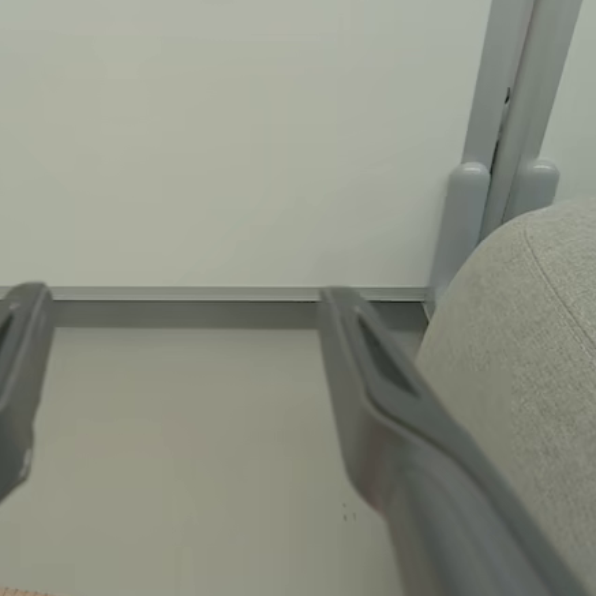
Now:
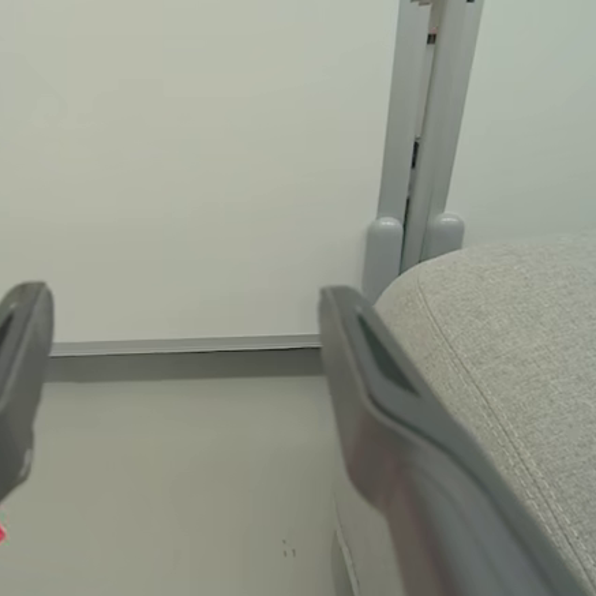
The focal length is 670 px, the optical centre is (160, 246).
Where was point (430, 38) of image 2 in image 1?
out of view
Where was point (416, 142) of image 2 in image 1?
[511, 83]
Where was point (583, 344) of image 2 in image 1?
out of view
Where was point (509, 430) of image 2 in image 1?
out of view
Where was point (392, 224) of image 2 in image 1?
[477, 170]
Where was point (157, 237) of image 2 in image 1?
[217, 178]
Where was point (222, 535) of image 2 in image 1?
[278, 493]
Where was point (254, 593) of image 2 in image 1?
[311, 556]
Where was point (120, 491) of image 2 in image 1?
[171, 442]
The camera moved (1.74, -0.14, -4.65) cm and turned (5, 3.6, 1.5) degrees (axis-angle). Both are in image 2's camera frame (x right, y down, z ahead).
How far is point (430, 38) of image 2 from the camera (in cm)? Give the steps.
In image 1: out of view, so can't triangulate
Estimated depth ~ 67.0 cm
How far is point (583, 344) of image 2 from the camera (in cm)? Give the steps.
In image 1: out of view, so can't triangulate
Estimated depth ~ 35.6 cm
